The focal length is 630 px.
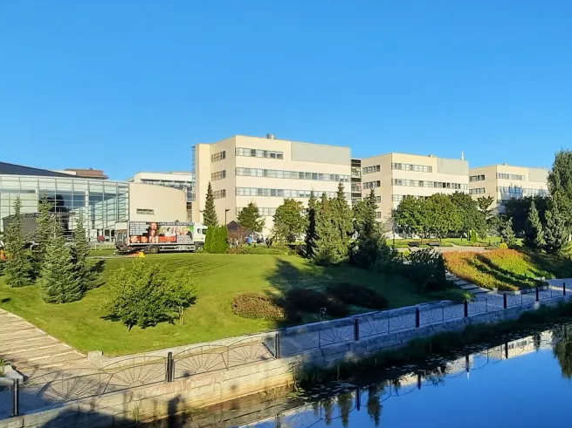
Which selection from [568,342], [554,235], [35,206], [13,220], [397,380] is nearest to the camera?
[397,380]

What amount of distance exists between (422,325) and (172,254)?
20.2m

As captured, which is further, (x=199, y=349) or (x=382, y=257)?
(x=382, y=257)

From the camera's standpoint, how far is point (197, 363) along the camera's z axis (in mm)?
18721

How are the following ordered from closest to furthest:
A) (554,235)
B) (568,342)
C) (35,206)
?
(568,342) < (554,235) < (35,206)

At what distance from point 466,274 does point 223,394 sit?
80.8 ft

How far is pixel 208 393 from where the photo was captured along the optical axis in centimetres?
1704

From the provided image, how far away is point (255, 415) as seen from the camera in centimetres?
1645

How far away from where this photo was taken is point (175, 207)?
245ft

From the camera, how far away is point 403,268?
3334 centimetres

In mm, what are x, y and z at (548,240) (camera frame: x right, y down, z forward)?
(22652, 2313, 50863)

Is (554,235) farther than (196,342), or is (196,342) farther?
(554,235)

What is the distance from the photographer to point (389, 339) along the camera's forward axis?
22269 mm

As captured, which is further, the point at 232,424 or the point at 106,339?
the point at 106,339

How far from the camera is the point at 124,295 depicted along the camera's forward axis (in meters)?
21.8

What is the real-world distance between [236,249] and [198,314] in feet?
60.8

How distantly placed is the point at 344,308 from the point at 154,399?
12.1 meters

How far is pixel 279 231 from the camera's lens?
5820 cm

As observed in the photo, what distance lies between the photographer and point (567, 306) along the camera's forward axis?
32083mm

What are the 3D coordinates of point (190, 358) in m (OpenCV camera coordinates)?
(-2.57, 4.24, 19.40)

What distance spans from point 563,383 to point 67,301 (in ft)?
56.1

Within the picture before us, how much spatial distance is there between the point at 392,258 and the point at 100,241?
106 feet

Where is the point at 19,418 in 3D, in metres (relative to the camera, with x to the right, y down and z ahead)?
(-5.05, 4.09, 14.05)
